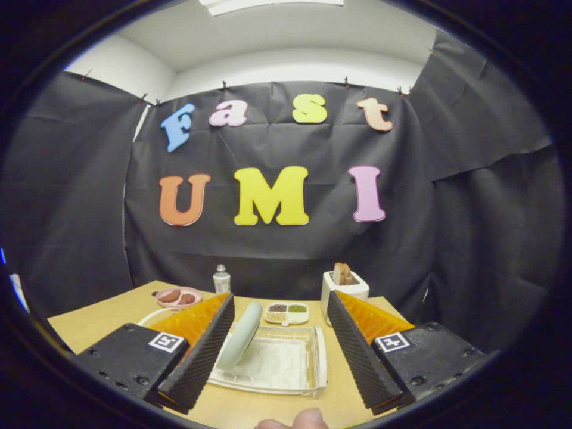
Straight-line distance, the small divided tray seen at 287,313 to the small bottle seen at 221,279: 10.4 inches.
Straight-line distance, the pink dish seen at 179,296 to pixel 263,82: 53.3 inches.
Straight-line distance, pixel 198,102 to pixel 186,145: 14.0 inches.
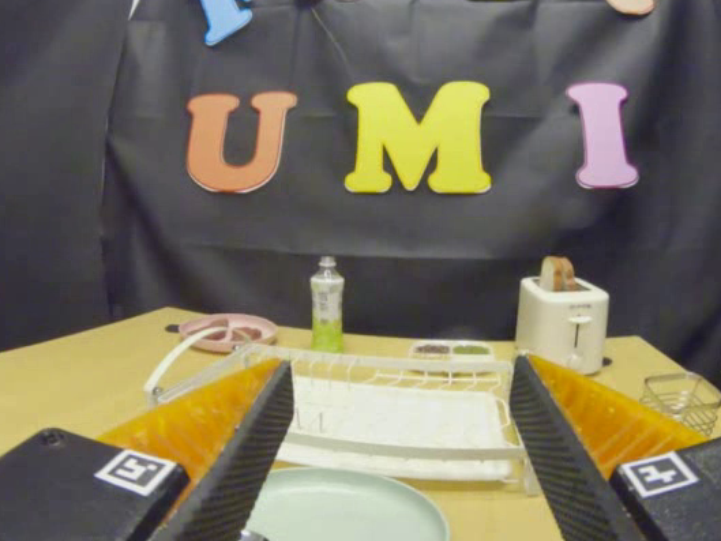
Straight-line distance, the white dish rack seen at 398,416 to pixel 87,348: 22.0 inches.
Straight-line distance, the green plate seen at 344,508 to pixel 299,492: 1.8 inches.
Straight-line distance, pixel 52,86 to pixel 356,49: 30.5 inches.
